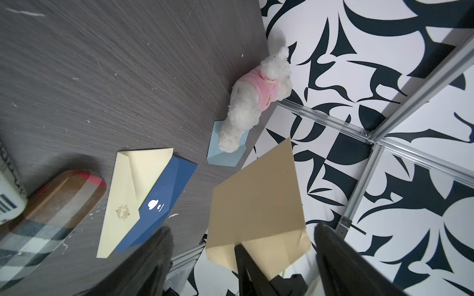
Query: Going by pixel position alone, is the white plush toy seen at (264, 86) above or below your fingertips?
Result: above
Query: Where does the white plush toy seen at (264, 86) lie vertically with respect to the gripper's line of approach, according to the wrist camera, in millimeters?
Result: 19 mm up
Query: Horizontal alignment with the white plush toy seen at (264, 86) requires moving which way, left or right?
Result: right
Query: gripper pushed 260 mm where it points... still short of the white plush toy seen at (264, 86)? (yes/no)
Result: yes
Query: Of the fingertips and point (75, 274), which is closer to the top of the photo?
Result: the fingertips
